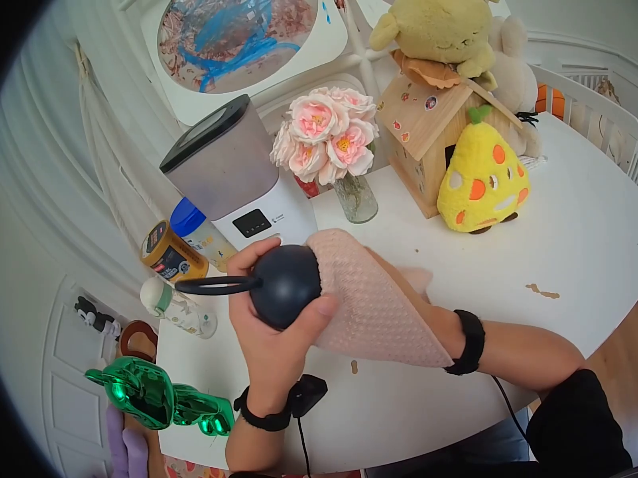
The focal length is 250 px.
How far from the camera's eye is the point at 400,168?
53.5 centimetres

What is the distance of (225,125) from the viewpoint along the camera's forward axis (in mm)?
319

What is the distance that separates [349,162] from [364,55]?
1.163ft

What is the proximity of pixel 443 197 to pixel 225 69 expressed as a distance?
54.9cm

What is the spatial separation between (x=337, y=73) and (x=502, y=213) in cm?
48.0

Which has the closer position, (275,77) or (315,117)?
(315,117)

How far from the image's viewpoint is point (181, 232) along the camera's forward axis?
1.591 ft

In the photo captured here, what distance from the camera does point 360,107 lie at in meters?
0.311

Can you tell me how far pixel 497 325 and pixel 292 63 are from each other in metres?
0.565

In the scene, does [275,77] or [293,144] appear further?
[275,77]

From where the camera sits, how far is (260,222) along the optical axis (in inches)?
17.74

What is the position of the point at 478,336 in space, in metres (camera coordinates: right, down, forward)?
(0.141, 0.091, 0.176)

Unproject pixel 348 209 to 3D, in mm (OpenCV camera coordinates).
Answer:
(61, -60, 496)

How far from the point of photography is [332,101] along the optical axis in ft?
1.079

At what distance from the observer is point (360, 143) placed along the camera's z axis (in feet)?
1.149

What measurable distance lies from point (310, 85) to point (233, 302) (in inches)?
20.48

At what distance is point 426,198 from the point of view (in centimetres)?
43.9

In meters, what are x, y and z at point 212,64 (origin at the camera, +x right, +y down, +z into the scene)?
(-0.268, -0.403, 0.432)

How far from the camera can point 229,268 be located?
0.647ft

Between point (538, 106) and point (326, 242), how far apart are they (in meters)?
0.986
